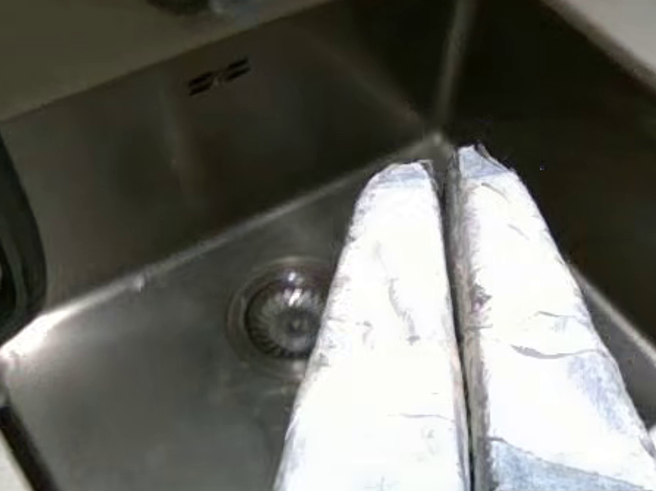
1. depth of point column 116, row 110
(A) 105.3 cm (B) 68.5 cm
B
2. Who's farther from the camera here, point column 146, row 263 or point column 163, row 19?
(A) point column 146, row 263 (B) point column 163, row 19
A
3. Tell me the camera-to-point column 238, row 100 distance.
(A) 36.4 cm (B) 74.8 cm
B
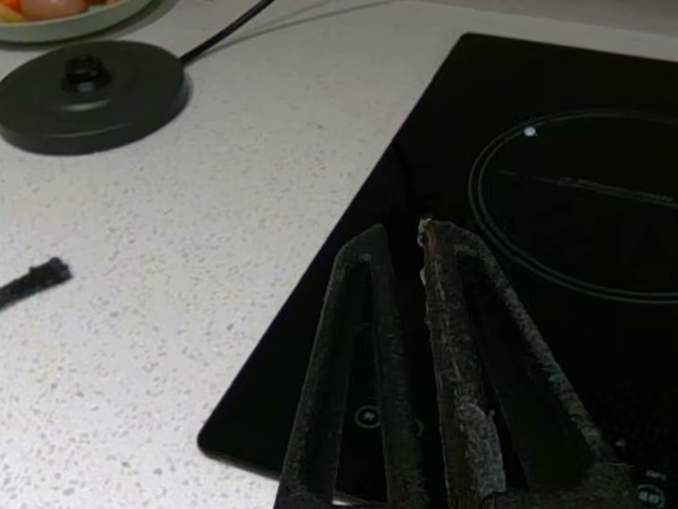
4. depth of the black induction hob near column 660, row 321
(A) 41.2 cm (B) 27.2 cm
A
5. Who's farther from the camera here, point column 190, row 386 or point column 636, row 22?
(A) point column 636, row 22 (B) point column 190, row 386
A
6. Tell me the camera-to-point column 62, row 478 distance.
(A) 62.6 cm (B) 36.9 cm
B
